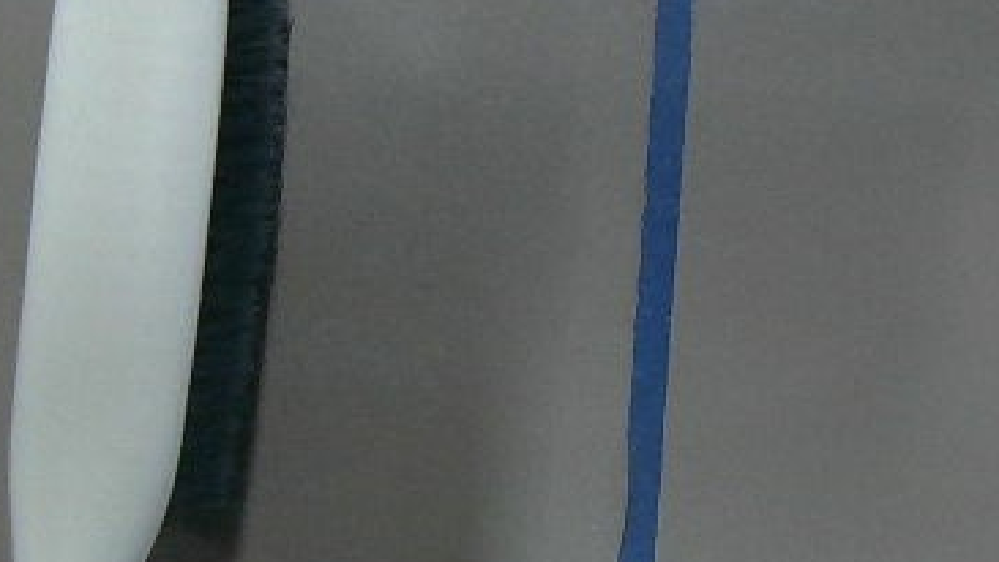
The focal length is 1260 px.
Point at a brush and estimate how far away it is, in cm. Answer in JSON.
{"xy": [156, 184], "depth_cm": 30.0}
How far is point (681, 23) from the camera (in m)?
0.34
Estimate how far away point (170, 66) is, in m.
0.30
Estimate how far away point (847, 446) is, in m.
0.34
